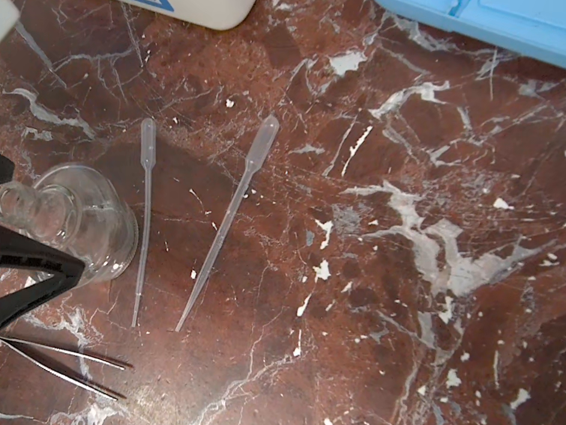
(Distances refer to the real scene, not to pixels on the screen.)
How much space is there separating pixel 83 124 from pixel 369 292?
0.822ft

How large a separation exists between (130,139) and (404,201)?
0.197 m

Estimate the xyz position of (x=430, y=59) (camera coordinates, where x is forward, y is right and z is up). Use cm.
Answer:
(26.7, 8.1, 8.1)

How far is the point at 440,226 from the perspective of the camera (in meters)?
0.239

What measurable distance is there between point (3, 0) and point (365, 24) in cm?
20.9

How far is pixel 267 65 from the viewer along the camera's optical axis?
291 millimetres

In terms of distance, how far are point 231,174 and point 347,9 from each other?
12.2 cm

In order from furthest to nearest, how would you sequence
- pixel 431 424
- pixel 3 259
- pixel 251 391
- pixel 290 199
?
pixel 290 199, pixel 251 391, pixel 431 424, pixel 3 259

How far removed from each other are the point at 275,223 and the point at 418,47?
0.127m

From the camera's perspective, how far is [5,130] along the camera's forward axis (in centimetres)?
33.7

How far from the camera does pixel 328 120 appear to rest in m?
0.271

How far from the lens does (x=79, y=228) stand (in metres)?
0.228

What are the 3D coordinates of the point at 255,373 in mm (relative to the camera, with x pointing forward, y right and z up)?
(236, -18, -91)

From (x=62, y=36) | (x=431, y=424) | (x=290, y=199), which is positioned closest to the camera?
(x=431, y=424)

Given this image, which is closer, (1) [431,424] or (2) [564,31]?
(1) [431,424]

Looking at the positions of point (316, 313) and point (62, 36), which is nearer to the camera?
point (316, 313)

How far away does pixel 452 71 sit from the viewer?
26.2 centimetres

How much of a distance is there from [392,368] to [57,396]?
22.6cm

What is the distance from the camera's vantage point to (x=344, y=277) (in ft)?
0.793

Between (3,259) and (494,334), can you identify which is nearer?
(3,259)

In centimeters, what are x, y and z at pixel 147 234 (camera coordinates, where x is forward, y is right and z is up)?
(27.6, -9.8, -1.5)

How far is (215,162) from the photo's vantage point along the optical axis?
0.921 feet

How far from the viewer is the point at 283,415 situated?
0.745 feet
